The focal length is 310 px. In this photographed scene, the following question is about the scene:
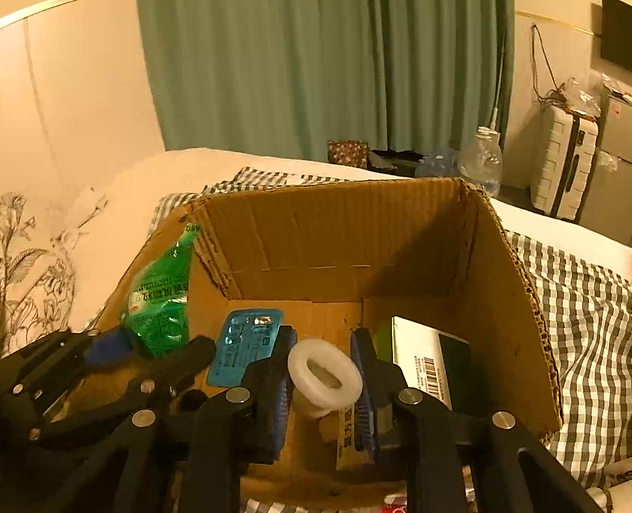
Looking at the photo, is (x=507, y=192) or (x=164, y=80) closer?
(x=164, y=80)

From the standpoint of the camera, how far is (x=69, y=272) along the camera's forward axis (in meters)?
0.422

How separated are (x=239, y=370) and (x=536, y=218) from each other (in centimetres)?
48.2

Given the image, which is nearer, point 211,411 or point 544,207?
point 211,411

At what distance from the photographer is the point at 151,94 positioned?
27.35 inches

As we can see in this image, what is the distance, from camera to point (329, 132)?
1670mm

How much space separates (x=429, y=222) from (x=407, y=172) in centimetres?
165.8

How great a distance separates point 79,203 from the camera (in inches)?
22.90

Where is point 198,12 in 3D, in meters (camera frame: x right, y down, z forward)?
(-0.390, -0.795, 0.728)

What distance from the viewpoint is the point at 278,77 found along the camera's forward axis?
1144mm

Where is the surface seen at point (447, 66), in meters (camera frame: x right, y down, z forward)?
(0.814, -1.186, 1.548)

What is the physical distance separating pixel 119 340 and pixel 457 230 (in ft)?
0.923

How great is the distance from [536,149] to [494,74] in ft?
1.683

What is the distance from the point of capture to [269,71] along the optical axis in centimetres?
109.2

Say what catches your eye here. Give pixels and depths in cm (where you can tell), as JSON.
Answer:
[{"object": "white ring", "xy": [324, 372]}, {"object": "checked cloth", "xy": [627, 321]}, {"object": "blue blister pack", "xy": [243, 346], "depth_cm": 30.5}, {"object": "open cardboard box", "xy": [501, 271], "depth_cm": 18.0}]

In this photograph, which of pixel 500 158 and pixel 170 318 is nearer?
pixel 170 318

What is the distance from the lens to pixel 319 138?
147.7 centimetres

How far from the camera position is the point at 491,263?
0.198m
